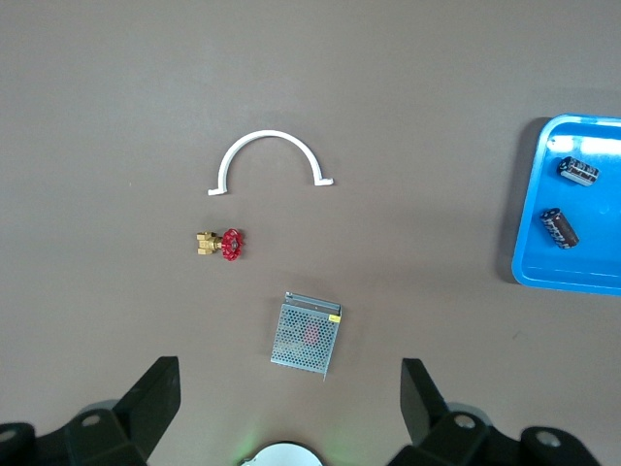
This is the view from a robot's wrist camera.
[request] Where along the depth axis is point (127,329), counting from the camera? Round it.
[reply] Its depth is about 69 cm.
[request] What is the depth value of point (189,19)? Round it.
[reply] Estimated at 57 cm.
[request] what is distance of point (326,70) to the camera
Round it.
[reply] That's 57 cm.
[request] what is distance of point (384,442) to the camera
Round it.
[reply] The camera is 70 cm from point (384,442).
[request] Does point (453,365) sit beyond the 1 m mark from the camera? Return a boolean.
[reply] false
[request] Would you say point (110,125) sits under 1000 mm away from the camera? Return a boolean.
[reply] true
